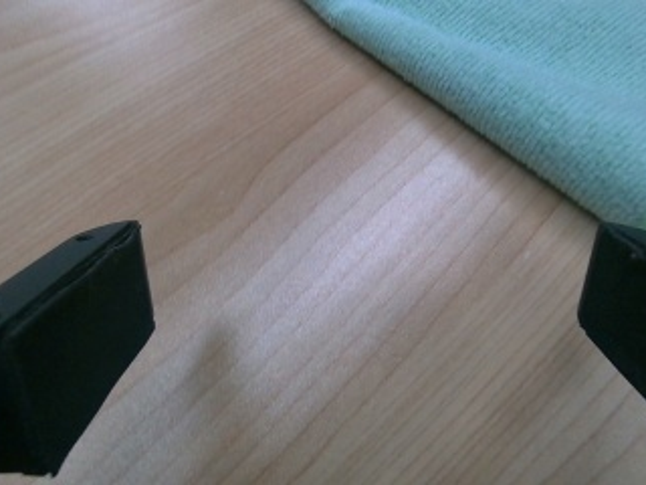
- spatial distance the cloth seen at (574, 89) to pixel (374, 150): 65 millimetres
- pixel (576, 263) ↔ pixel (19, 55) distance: 205 millimetres
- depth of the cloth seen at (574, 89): 133 millimetres
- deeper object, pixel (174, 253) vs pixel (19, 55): pixel (19, 55)
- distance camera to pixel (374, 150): 143 millimetres
